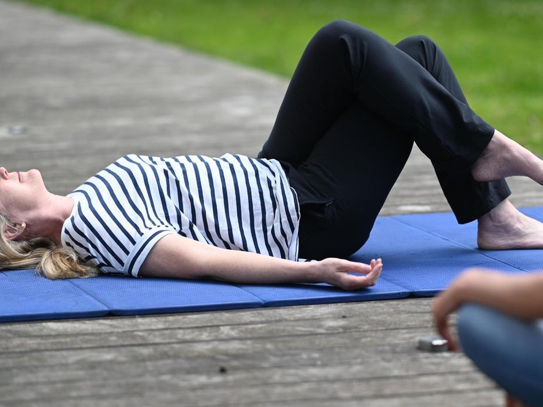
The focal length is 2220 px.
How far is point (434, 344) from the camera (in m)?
5.324
